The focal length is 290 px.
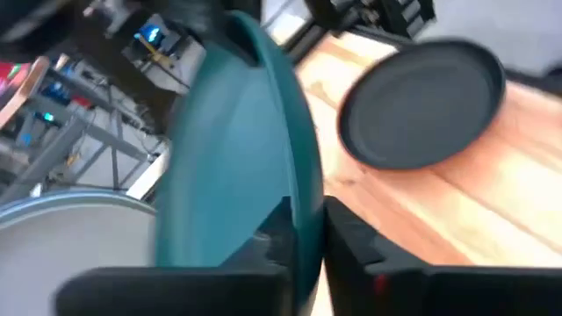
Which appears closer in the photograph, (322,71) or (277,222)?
(277,222)

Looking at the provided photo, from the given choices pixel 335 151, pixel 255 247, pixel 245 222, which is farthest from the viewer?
pixel 335 151

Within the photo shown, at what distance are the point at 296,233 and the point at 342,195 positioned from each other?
1.109ft

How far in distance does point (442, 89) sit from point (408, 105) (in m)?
0.046

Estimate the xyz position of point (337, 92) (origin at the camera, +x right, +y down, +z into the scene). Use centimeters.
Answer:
(9.9, -12.5, 52.2)

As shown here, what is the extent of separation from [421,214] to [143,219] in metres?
0.321

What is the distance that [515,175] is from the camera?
291mm

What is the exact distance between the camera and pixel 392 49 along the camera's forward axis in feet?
1.621

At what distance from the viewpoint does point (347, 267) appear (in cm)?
7.2

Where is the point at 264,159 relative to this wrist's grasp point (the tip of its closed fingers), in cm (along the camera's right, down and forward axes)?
(-1.9, -2.0, 2.6)

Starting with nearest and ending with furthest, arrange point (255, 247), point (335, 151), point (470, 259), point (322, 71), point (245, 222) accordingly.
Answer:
point (255, 247), point (245, 222), point (470, 259), point (335, 151), point (322, 71)

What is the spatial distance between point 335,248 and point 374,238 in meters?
0.014

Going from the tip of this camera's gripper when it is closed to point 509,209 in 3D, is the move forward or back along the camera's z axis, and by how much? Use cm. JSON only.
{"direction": "forward", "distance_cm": 16.9}

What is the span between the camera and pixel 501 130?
32.1cm

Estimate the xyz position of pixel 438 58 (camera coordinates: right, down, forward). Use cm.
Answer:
(22.3, -14.7, 40.6)

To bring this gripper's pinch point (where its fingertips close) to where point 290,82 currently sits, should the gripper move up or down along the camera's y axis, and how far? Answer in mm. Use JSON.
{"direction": "up", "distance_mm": 46}

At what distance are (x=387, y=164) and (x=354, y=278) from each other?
0.327 m

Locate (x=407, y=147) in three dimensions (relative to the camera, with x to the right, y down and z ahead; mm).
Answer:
(160, -18, 369)

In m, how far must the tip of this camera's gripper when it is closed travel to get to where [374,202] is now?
0.283

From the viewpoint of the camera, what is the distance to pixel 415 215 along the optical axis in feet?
1.083

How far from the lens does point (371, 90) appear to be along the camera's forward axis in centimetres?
45.4

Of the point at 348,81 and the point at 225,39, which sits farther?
the point at 348,81

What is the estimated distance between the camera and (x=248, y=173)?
0.474ft

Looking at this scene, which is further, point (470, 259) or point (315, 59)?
point (315, 59)

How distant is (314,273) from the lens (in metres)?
0.084

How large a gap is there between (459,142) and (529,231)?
4.48 inches

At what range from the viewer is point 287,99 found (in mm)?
93
